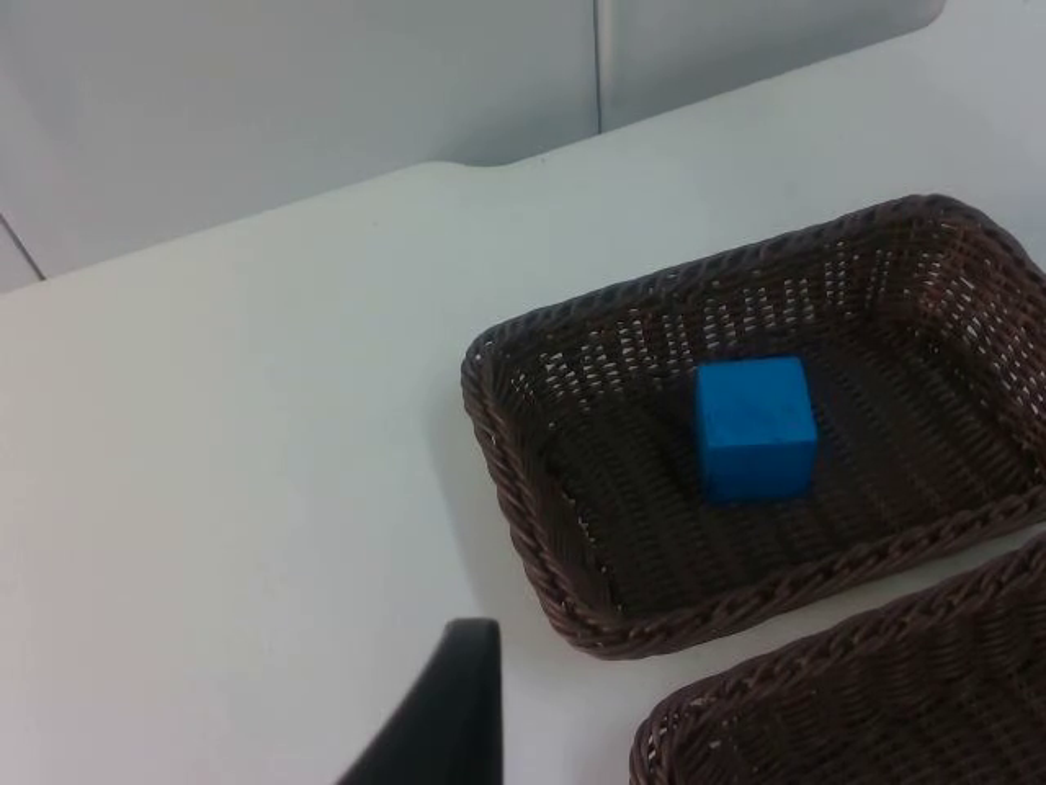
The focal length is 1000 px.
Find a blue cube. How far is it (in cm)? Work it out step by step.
Pixel: (757, 432)
Edges: (750, 359), (762, 500)
Size in the image = sqrt((762 - 750)^2 + (500 - 359)^2) = 142 px
Real size ≈ 7.0 cm
Depth = focal length * real size / size in the image = 1000 * 7.0 / 142 = 49.3 cm
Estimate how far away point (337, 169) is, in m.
0.680
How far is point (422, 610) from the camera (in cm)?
49.7
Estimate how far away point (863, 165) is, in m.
0.658
